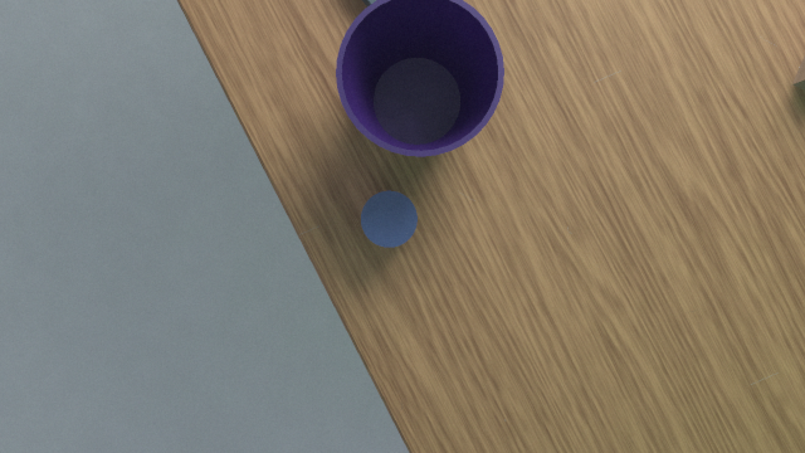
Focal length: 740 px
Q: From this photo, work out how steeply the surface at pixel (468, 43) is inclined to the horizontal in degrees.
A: Roughly 81 deg.
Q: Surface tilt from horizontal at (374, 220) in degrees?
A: Roughly 0 deg.
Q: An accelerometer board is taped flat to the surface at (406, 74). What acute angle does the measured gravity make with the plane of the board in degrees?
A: Roughly 90 deg.
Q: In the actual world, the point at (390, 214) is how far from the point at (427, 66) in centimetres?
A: Roughly 10.0cm.
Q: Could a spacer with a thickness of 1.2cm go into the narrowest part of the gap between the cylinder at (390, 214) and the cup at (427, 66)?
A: Yes.
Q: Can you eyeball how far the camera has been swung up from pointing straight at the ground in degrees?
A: Roughly 0 deg.
